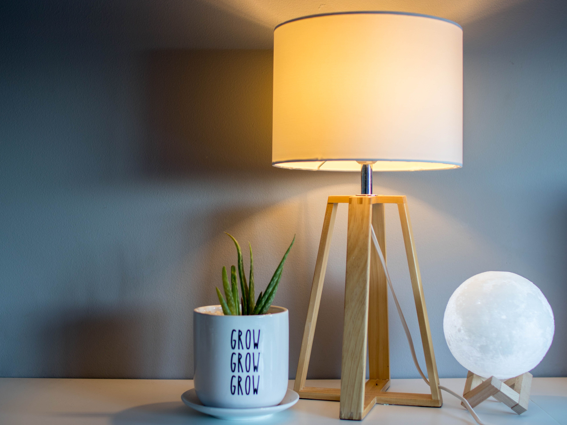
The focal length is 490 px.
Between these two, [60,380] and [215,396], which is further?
[60,380]

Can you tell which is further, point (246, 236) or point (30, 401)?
point (246, 236)

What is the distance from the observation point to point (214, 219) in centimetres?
103

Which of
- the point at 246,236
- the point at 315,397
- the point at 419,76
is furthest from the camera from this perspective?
the point at 246,236

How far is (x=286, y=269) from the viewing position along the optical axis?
1.03 metres

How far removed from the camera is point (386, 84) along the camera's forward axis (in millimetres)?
730

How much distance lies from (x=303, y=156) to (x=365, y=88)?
0.45 ft

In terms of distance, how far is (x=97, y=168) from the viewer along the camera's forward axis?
101 cm

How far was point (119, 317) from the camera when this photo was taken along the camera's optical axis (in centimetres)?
102

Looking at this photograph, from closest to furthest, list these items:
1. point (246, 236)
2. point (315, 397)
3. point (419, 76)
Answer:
point (419, 76) < point (315, 397) < point (246, 236)

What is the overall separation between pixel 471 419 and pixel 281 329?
337mm

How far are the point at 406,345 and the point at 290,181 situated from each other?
0.43 meters

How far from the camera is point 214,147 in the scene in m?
1.02

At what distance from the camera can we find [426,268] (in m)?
1.04

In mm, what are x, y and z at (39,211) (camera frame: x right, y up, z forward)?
(-510, 1, 1012)

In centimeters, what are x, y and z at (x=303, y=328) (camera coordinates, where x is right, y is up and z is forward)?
(4, -25, 104)

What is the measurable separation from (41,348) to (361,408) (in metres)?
0.68

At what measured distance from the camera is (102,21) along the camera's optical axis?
1.01m

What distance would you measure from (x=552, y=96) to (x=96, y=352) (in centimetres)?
111

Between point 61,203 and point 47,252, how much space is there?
11 cm

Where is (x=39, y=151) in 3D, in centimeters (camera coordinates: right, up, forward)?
(-51, 13, 101)

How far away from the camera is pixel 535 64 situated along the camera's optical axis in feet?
3.38

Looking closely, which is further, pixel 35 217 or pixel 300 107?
pixel 35 217
